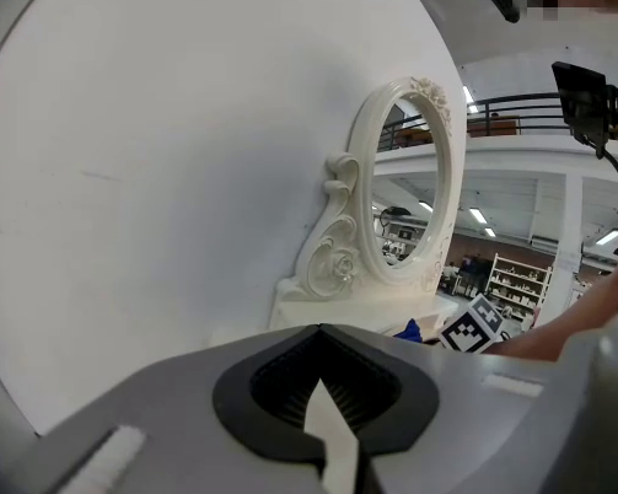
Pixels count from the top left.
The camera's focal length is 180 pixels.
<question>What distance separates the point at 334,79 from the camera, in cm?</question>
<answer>Estimated at 33.3 centimeters.</answer>
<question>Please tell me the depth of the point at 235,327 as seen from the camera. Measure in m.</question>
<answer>Roughly 0.368 meters.</answer>
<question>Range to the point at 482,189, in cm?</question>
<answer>The depth is 271.6 centimeters.</answer>
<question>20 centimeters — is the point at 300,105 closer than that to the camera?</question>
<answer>No</answer>
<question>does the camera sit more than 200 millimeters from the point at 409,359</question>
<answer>No</answer>
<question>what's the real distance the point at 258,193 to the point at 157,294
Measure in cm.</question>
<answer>~26.2 centimeters</answer>
